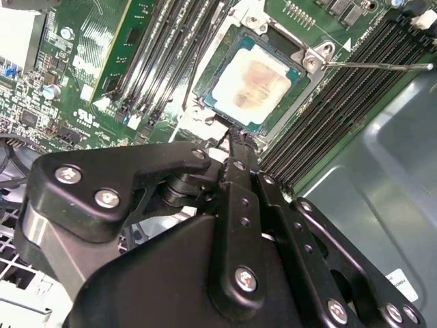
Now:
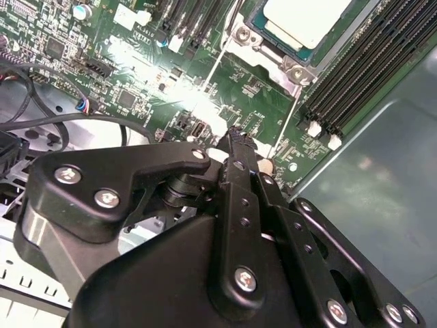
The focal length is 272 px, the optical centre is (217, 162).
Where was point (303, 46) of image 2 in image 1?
[251, 122]
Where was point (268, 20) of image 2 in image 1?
[216, 101]
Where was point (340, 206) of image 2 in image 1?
hidden
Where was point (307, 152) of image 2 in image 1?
hidden
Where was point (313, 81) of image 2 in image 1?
[264, 148]
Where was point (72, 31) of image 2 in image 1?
[43, 105]
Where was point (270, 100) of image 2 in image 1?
hidden
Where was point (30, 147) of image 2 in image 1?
[11, 198]
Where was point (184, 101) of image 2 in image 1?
hidden
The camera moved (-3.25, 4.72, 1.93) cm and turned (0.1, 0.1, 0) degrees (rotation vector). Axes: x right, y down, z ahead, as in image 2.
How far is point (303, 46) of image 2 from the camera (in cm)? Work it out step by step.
Match in image 1: (251, 122)
Lens distortion: small
Without the rotation = (251, 122) rotated by (-0.1, -0.1, 0) degrees = (251, 122)
Shift in y = 122 − 46 = 76 px
Pixels from centre = 122 − 162 = -40 px
Depth = (focal length × move down − pixels from centre × move ahead) ÷ shift = (272 × 4.72 − (-40) × 1.93) ÷ 76 = (1283.84 − (-77.2)) ÷ 76 = 1361.04 ÷ 76 = 17.9 cm
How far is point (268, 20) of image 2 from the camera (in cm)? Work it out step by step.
Match in image 1: (216, 101)
Lens distortion: small
Without the rotation = (216, 101) rotated by (-0.1, -0.1, 0) degrees = (216, 101)
Shift in y = 101 − 20 = 81 px
Pixels from centre = 101 − 162 = -61 px
Depth = (focal length × move down − pixels from centre × move ahead) ÷ shift = (272 × 4.72 − (-61) × 1.93) ÷ 81 = (1283.84 − (-117.73)) ÷ 81 = 1401.57 ÷ 81 = 17.3 cm
